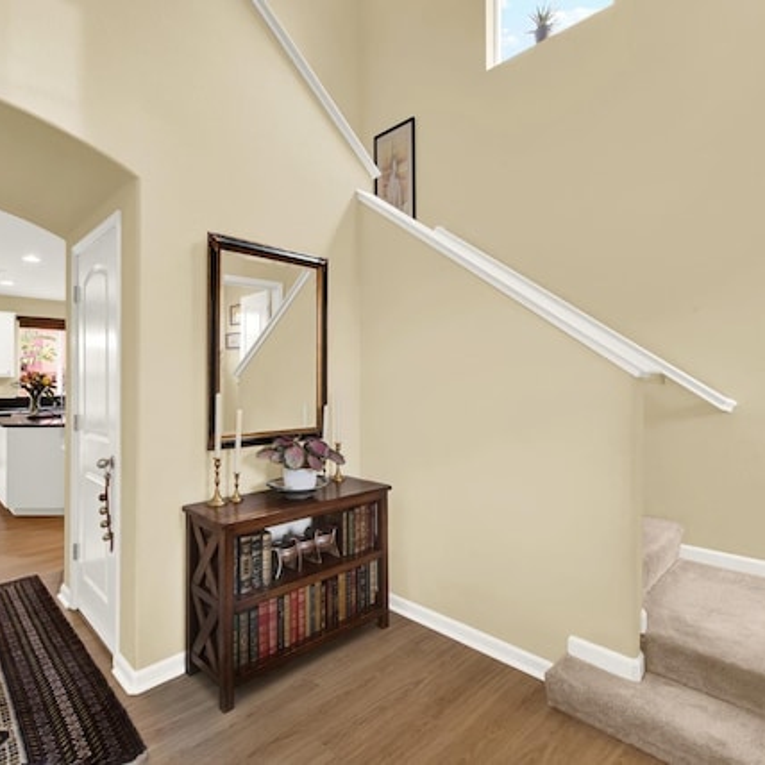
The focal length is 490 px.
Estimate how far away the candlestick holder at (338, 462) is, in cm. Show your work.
Edge pixels: (338, 442), (338, 483)
Actual span ≈ 22.9 cm
Span in the image = 483 - 442 = 41 px
Depth = focal length * actual span / span in the image = 490 * 22.9 / 41 = 273.7 cm
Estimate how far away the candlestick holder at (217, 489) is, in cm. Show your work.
Edge pixels: (217, 457), (216, 506)
Actual span ≈ 22.5 cm
Span in the image = sqrt((217 - 216)^2 + (506 - 457)^2) = 49 px
Depth = focal length * actual span / span in the image = 490 * 22.5 / 49 = 225.0 cm
